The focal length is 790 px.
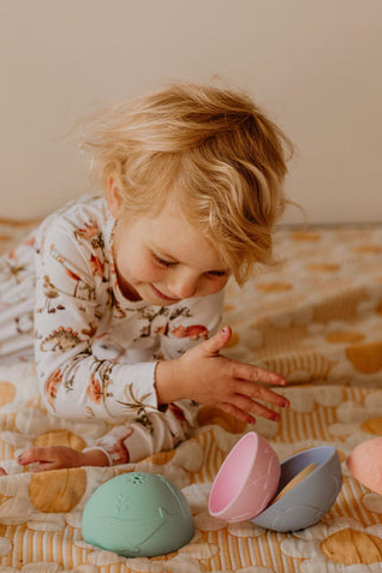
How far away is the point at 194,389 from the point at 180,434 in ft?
0.43

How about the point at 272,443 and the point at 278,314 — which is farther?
the point at 278,314

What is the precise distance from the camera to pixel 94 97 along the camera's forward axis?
1844mm

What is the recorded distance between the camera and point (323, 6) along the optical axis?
1817 millimetres

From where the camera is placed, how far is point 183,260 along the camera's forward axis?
0.90 m

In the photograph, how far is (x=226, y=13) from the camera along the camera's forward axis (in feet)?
5.92

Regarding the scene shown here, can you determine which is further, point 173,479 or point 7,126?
point 7,126

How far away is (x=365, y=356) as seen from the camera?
1.26 metres

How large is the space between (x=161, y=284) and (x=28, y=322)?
16.2 inches

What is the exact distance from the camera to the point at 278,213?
3.16 ft

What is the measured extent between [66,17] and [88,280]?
918 mm

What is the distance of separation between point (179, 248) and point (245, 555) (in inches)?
13.2

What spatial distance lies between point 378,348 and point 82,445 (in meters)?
0.51

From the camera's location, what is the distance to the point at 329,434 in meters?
1.08

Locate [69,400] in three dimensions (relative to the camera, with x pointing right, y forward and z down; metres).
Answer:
(-0.16, 1.02, 0.15)

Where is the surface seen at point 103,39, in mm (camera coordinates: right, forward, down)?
(-197, 1803, -561)

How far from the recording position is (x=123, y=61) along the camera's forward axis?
1.83 metres

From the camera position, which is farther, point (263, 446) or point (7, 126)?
point (7, 126)

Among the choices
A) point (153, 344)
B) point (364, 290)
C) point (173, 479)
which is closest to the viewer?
point (173, 479)

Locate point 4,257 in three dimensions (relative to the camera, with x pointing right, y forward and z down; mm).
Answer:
(-318, 1361, -49)

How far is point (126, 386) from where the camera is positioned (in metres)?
0.99

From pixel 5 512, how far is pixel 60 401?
0.64ft

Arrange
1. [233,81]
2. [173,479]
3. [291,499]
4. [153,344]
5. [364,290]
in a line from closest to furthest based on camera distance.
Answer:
[291,499] → [173,479] → [153,344] → [364,290] → [233,81]
